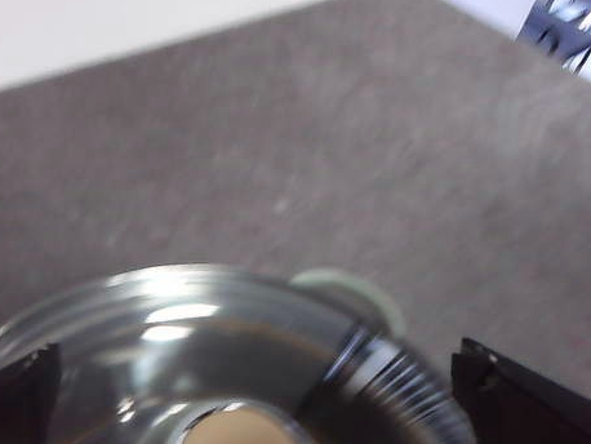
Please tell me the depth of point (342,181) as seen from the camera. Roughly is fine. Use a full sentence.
Point (342,181) is at a depth of 583 mm.
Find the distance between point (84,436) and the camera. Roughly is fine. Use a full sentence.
Point (84,436) appears at a camera distance of 262 mm.
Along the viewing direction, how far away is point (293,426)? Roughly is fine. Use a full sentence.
Seen from the camera, point (293,426) lies at a depth of 191 mm.
